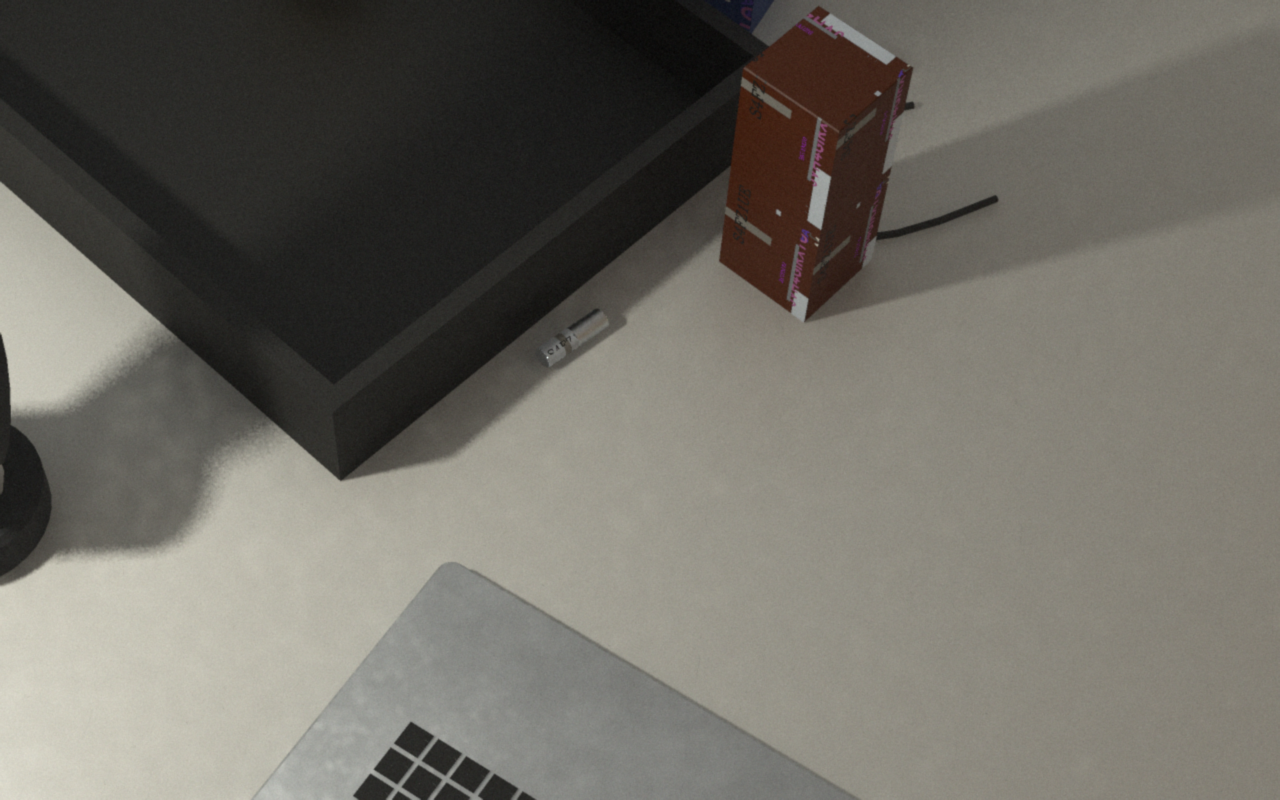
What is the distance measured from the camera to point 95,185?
1.359 metres

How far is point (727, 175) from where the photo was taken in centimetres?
148.5

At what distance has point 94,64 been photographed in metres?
1.511

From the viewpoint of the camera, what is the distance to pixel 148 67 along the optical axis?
4.958ft

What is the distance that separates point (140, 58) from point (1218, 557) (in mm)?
793

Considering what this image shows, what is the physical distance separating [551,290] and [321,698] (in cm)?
30.7

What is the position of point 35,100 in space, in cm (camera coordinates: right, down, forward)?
(-41.1, -20.3, 149.0)

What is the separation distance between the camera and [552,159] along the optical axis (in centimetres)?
148.2

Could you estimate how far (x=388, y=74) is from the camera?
151.8cm

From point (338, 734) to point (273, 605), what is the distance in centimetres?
9.9

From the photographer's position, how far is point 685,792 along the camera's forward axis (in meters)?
1.218

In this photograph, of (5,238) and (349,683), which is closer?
(349,683)

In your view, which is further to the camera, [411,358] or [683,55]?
[683,55]

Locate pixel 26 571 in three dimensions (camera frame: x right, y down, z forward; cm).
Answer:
(-36.1, 10.1, 129.0)

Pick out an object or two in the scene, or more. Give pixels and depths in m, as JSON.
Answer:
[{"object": "battery", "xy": [572, 337], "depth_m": 1.387}]

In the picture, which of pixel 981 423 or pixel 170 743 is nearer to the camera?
pixel 170 743

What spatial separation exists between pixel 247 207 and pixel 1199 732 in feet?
2.256

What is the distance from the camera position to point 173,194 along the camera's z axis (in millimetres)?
1450
